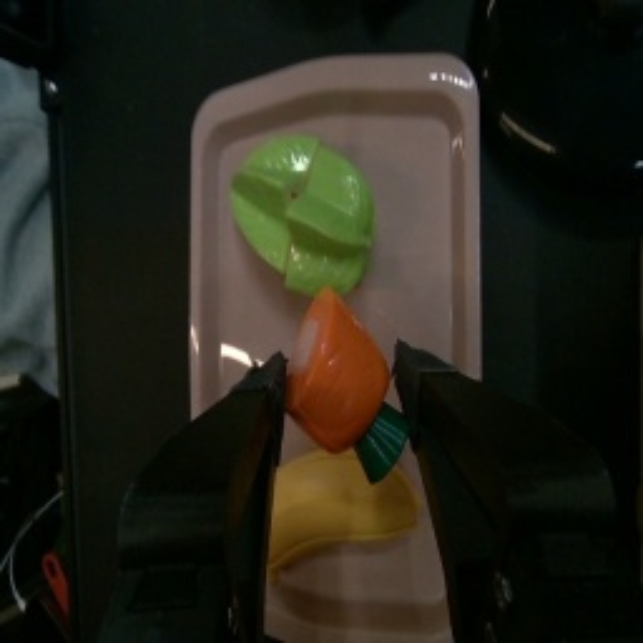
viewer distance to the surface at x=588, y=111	15.7 cm
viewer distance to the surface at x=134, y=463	24.4 cm
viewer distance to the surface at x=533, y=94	16.4 cm
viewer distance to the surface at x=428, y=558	19.0 cm
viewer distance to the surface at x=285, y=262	17.7 cm
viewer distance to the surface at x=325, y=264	17.5 cm
